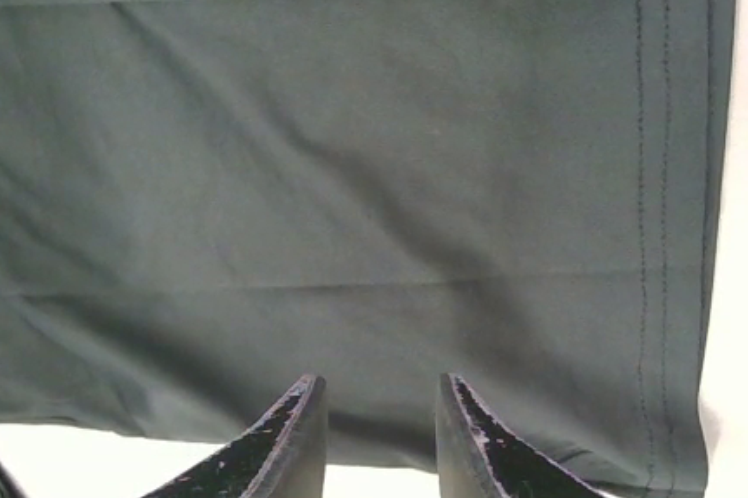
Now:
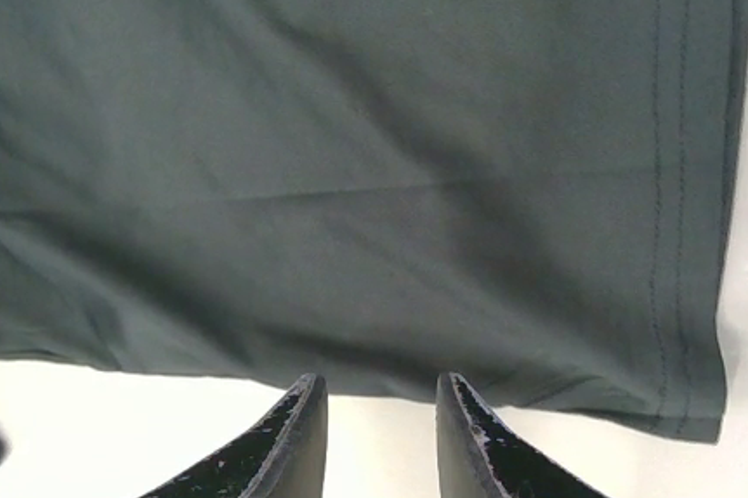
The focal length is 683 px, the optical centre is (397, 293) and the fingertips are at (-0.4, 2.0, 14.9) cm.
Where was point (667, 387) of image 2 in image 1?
[655, 463]
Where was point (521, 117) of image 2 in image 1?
[520, 225]
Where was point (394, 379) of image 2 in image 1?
[406, 451]
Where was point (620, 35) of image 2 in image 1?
[608, 159]
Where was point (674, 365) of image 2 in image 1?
[660, 444]
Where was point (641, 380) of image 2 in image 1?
[631, 457]
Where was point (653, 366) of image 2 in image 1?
[641, 445]
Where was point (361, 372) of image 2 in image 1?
[375, 445]
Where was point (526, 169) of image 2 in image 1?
[524, 269]
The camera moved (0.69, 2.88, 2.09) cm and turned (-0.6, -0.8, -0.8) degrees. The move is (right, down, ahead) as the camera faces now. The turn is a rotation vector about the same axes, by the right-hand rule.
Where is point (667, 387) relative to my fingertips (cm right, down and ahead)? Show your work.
Same point in image 1: (655, 463)
Lens distortion: small
Without the rotation = (655, 463) rotated by (0.6, 0.8, 0.8) degrees = (663, 460)
Disparity in y = 460 - 387 = 73 px
Pixels from centre = 460 - 293 = 167 px
Depth = (focal length × move down - pixels from centre × move ahead) / disparity = (683 × 2.88 - 167 × 2.09) / 73 = (1967.04 - 349.03) / 73 = 1618.01 / 73 = 22.2 cm
Right of the camera = (x - centre x) × depth / focal length = (667 - 397) × 22.2 / 683 = 8.8 cm
Down from the camera = (y - centre y) × depth / focal length = (387 - 293) × 22.2 / 683 = 3.1 cm
From the fingertips = (right, down, depth) - fingertips = (8.8, 3.1, 22.2) - (-0.4, 2.0, 14.9) = (9.2, 1.1, 7.3) cm
Would the fingertips close on that exact spot? no
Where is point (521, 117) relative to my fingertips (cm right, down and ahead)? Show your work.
Same point in image 1: (520, 225)
Lens distortion: small
Without the rotation = (520, 225) rotated by (0.6, 0.8, 0.8) degrees = (531, 219)
Disparity in y = 219 - 117 = 102 px
Pixels from centre = 219 - 293 = -74 px
Depth = (focal length × move down - pixels from centre × move ahead) / disparity = (683 × 2.88 - (-74) × 2.09) / 102 = (1967.04 - (-154.66)) / 102 = 2121.7 / 102 = 20.8 cm
Right of the camera = (x - centre x) × depth / focal length = (521 - 397) × 20.8 / 683 = 3.8 cm
Down from the camera = (y - centre y) × depth / focal length = (117 - 293) × 20.8 / 683 = -5.4 cm
From the fingertips = (right, down, depth) - fingertips = (3.8, -5.4, 20.8) - (-0.4, 2.0, 14.9) = (4.2, -7.4, 5.9) cm
Would the fingertips close on that exact spot? no
